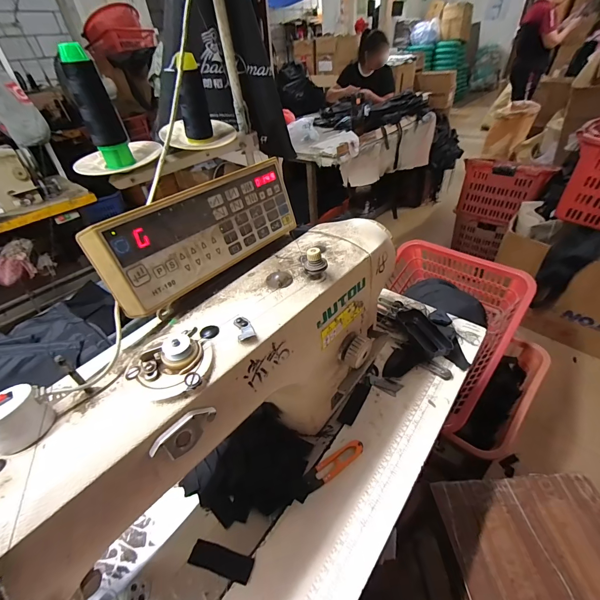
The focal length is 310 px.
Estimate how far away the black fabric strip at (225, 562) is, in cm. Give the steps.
Opposite edges: (191, 550), (251, 572)
Physical span ≈ 7.1 cm
Apparent span = √((251 − 191)² + (572 − 550)²) = 64 px
Distance from the camera = focal length × physical span / apparent span = 310 × 7.1 / 64 = 34.4 cm
